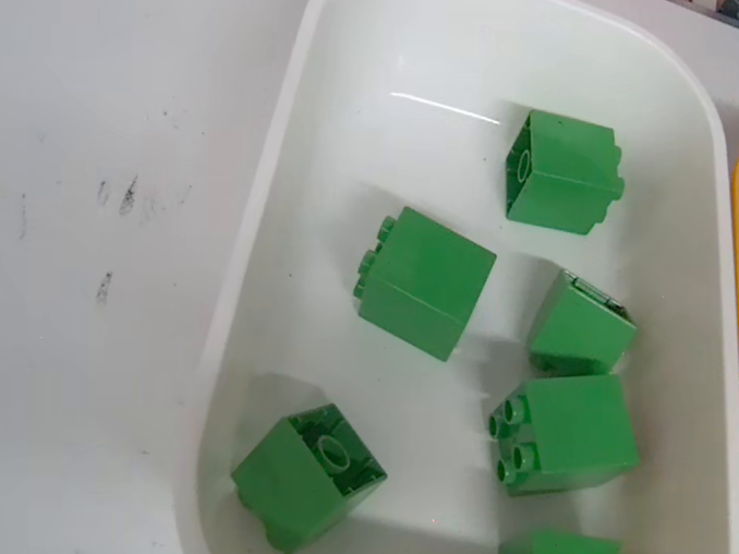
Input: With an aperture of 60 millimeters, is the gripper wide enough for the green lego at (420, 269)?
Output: Yes
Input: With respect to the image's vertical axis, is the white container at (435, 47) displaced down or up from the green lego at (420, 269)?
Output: Up
